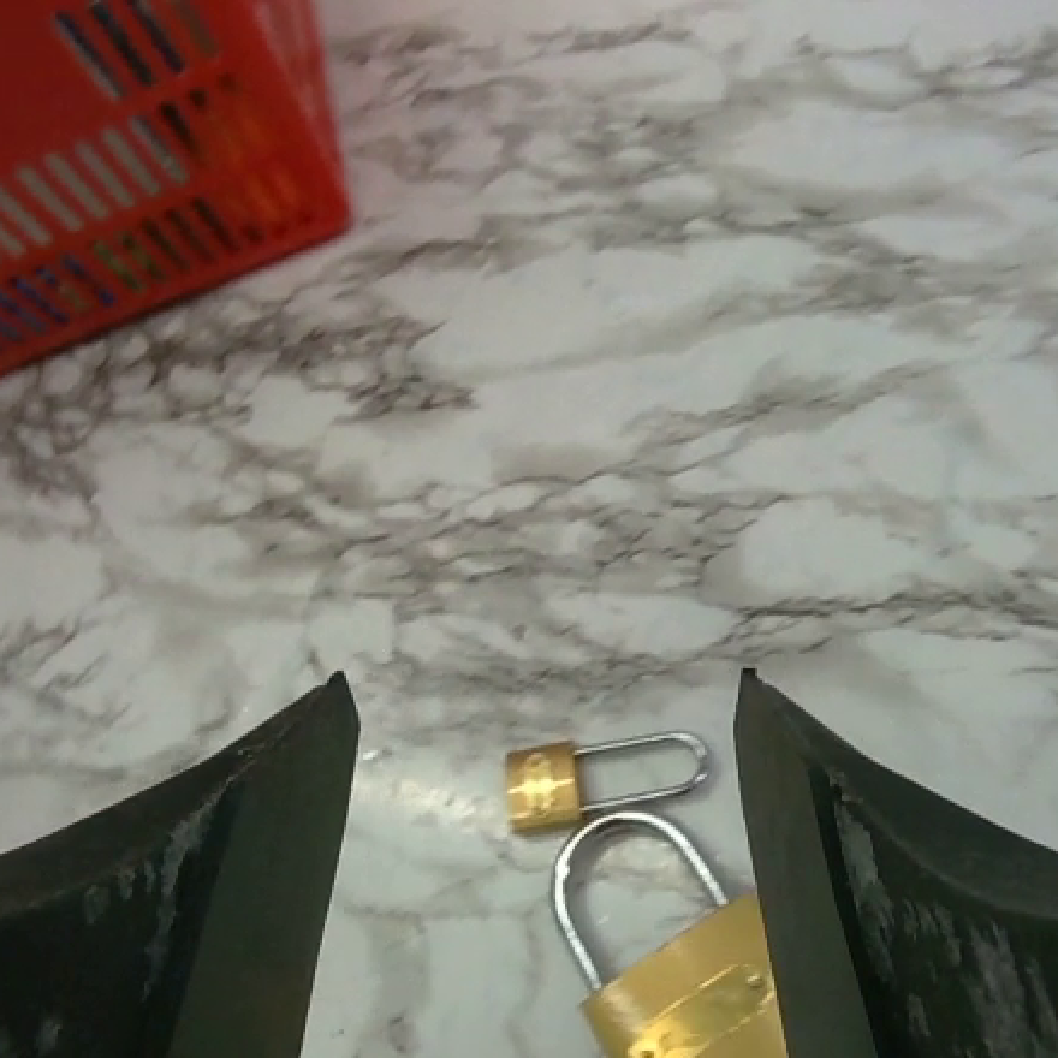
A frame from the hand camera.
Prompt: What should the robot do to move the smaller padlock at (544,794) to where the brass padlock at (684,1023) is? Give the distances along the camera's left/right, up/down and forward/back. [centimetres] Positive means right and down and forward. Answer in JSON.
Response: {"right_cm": 4.4, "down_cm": 6.0, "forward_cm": -4.7}

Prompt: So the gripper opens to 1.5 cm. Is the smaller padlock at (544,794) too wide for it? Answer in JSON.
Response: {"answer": true}

